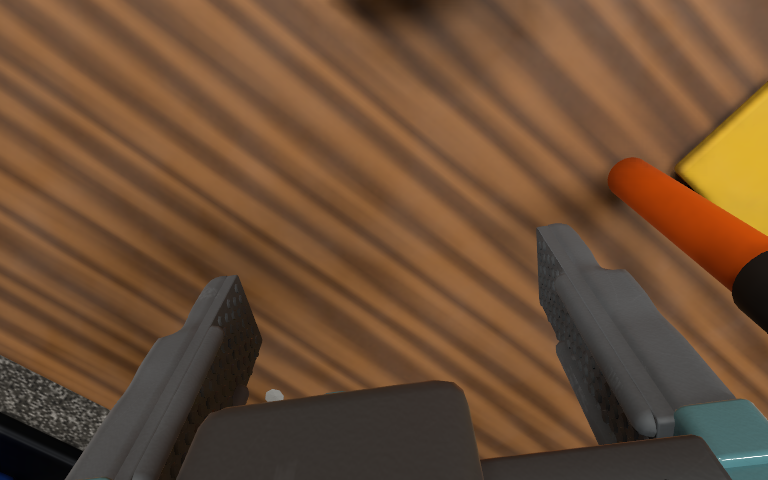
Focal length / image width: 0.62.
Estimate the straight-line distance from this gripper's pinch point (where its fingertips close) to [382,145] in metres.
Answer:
0.161

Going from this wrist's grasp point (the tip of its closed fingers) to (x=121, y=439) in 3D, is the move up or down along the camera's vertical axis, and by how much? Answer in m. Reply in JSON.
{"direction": "down", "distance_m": 0.025}

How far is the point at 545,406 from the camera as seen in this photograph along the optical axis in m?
0.393

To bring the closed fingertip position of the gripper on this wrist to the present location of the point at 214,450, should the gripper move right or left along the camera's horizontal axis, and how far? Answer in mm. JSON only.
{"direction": "left", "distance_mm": 20}

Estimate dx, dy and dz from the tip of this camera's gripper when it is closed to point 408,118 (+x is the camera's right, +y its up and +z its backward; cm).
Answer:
(1.3, 8.9, -13.5)

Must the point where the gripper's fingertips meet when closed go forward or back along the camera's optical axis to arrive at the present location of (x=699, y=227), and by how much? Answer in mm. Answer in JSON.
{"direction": "forward", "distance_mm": 62}

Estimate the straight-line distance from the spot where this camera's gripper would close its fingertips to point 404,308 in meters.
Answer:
0.199

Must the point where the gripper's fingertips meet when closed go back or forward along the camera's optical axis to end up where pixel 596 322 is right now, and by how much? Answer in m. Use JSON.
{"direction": "back", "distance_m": 0.053}

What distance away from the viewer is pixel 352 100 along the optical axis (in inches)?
11.34

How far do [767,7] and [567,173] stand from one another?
0.437 feet

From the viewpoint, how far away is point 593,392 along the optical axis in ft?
0.373

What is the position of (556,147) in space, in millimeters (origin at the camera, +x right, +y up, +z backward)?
(107, 58, -299)

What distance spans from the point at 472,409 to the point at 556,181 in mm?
201

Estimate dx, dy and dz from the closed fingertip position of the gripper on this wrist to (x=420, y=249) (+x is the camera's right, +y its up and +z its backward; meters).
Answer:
(0.023, 0.009, -0.174)

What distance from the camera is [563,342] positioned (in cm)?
13.3

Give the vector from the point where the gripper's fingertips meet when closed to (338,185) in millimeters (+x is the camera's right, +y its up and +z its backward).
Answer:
(-32, 51, -154)

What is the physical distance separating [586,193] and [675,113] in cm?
6.7

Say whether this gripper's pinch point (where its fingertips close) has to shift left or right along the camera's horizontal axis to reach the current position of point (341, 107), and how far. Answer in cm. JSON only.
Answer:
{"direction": "left", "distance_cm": 2.8}

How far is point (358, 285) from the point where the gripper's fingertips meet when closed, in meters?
0.189

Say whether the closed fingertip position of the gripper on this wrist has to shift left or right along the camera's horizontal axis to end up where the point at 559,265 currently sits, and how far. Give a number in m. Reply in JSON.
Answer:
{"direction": "right", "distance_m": 0.044}
